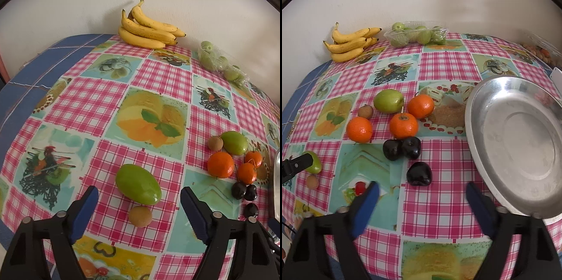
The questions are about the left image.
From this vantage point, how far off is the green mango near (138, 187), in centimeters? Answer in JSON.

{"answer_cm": 12.6}

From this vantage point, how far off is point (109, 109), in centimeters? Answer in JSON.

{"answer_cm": 20.8}

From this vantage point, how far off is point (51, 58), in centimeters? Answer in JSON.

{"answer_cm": 30.1}

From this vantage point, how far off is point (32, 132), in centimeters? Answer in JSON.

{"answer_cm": 17.4}

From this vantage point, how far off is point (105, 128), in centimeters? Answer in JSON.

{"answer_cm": 18.9}

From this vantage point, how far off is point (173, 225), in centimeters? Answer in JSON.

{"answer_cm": 13.4}

